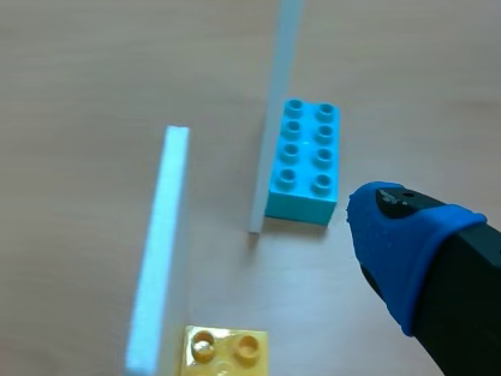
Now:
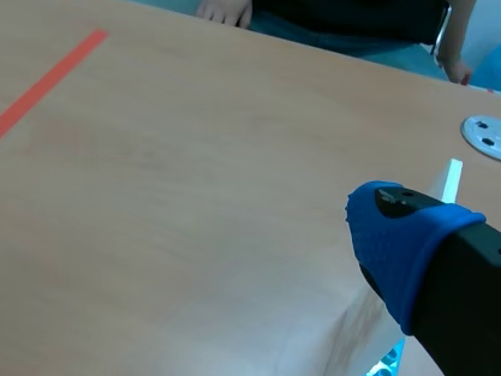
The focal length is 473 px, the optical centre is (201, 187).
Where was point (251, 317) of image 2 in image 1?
[153, 153]
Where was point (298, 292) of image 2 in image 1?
[204, 112]
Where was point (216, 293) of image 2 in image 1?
[104, 141]
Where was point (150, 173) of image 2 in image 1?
out of view
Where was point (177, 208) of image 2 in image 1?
[37, 68]
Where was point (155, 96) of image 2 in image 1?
out of view
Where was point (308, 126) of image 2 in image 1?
out of view
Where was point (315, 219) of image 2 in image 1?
[208, 35]
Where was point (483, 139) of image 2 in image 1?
out of view
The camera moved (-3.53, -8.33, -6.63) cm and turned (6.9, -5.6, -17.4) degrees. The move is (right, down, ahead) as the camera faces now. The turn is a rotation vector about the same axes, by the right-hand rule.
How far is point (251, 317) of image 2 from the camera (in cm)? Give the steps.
Same point in image 1: (153, 153)
Lens distortion: small
Without the rotation = (153, 153) rotated by (-6.9, 5.6, 17.4) degrees = (203, 203)
Shift in y = 203 − 317 = -114 px
Pixels from centre = 203 − 187 = 16 px
Depth = (focal length × move down − pixels from centre × move ahead) / shift = (473 × (-8.33) − 16 × (-6.63)) / (-114) = (-3940.09 − (-106.08)) / (-114) = -3834.01 / (-114) = 33.6 cm
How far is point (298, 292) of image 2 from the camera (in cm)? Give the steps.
Same point in image 1: (204, 112)
Lens distortion: small
Without the rotation = (204, 112) rotated by (-6.9, 5.6, 17.4) degrees = (263, 180)
Shift in y = 180 − 292 = -112 px
Pixels from centre = 180 − 187 = -7 px
Depth = (focal length × move down − pixels from centre × move ahead) / shift = (473 × (-8.33) − (-7) × (-6.63)) / (-112) = (-3940.09 − 46.41) / (-112) = -3986.5 / (-112) = 35.6 cm
